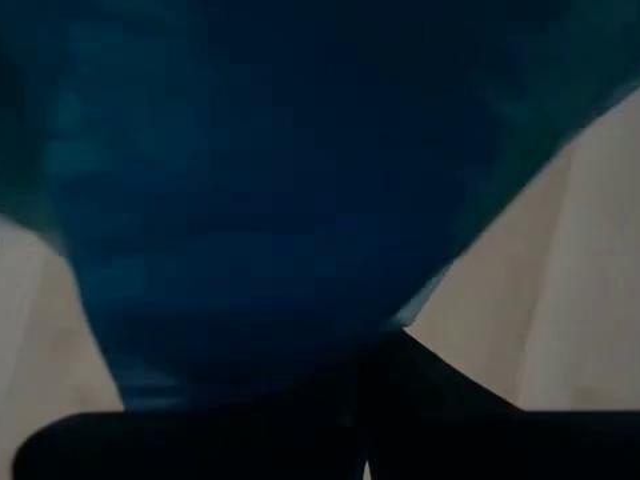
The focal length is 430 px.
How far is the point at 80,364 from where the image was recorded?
0.291 metres

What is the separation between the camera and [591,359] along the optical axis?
0.305 m

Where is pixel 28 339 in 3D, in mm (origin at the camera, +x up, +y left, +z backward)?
(-68, 199, -291)

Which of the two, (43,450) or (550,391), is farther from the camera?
(550,391)

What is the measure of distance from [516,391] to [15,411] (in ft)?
1.135

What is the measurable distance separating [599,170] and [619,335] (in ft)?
0.394

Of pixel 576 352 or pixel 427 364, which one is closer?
pixel 427 364

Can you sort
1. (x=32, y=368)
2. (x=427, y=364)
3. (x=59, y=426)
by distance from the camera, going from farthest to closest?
1. (x=32, y=368)
2. (x=427, y=364)
3. (x=59, y=426)

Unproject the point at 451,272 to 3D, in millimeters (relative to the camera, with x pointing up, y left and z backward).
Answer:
(-23, -92, -304)

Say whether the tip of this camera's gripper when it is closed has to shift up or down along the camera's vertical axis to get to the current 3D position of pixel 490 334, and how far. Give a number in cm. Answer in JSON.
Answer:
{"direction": "down", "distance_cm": 4.6}

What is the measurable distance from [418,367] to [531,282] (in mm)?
272

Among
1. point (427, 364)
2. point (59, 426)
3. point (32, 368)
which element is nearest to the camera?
point (59, 426)

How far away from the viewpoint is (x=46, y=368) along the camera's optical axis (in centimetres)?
29.0

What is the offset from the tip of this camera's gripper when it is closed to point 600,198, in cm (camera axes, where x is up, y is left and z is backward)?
(5.0, -19.4, -20.2)

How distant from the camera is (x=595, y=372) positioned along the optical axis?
0.305m

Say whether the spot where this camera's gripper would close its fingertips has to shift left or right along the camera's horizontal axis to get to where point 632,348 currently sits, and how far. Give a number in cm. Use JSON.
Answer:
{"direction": "right", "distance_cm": 21.5}

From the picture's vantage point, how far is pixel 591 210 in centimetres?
31.1

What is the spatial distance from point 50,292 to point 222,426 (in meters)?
0.313

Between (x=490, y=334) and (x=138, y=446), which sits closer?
(x=138, y=446)

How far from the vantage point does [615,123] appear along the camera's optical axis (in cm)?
31.5

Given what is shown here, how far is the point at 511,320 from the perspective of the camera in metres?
0.304

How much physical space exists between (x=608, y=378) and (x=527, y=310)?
7.7 cm

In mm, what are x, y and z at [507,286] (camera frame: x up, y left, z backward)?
(-33, -133, -305)

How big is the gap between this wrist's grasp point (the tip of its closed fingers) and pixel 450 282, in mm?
211

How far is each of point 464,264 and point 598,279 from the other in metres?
0.099

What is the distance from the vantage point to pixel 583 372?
0.305 metres

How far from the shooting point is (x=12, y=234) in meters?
0.293
